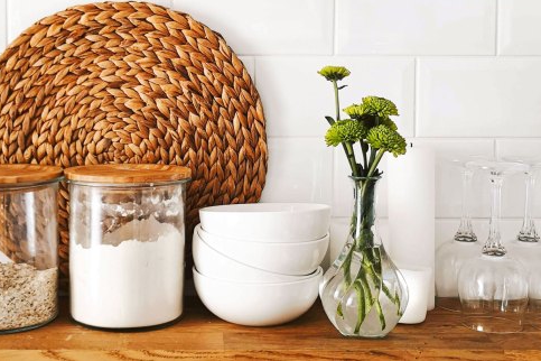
<question>How wide does the hand have to open to take the white pillar candle at pixel (412, 209)?</question>
<answer>~0.05m</answer>
<question>Sanity check: how long is the clear bud vase at pixel (364, 275) really?</question>
<answer>~0.17m</answer>
<question>teleop here, will the wine glass at pixel (494, 268) fit between the pads at 0.14m open? Write 1 for yes and 0 for no.</question>
<answer>1</answer>
<question>Width across the clear bud vase at pixel (364, 275), please.</question>
<answer>~0.08m</answer>
<question>Tell me how long the wine glass at pixel (494, 268) is, end to end.</question>
<answer>~0.19m</answer>
